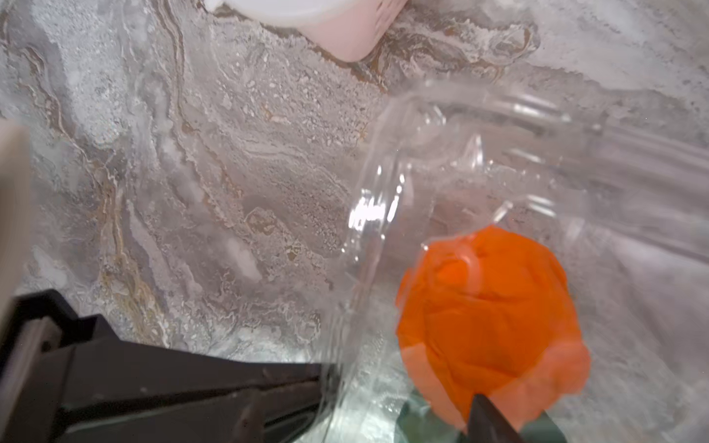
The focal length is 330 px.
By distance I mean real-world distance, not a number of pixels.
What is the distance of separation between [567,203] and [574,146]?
31 mm

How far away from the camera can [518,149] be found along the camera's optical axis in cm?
19.3

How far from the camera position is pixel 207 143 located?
23.4 cm

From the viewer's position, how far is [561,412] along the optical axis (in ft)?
0.576

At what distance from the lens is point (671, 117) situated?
0.180 metres

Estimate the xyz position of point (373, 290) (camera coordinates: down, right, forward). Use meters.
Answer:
(0.039, 0.012, 0.201)

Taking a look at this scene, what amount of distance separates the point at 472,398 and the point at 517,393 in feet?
0.046

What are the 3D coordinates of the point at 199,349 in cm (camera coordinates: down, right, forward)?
(7.9, -10.3, 21.9)

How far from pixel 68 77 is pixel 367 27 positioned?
0.245 meters

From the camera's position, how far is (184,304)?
8.85 inches

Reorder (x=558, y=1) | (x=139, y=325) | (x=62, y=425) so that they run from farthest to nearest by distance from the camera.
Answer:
(x=139, y=325)
(x=558, y=1)
(x=62, y=425)

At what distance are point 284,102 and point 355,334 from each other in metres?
0.149

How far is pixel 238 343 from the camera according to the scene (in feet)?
0.703

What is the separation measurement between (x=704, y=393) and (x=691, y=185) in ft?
0.328

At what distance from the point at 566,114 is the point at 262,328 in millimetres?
219

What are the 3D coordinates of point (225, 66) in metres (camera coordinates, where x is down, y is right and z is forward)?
(-0.102, -0.091, 0.237)

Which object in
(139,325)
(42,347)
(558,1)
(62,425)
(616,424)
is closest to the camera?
(62,425)

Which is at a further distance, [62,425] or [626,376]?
[626,376]

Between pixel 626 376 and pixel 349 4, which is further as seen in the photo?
pixel 626 376

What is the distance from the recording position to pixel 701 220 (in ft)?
0.565

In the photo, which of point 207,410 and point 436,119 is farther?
point 436,119

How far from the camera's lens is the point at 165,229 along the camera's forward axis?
23.3 cm

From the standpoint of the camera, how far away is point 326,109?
219 millimetres
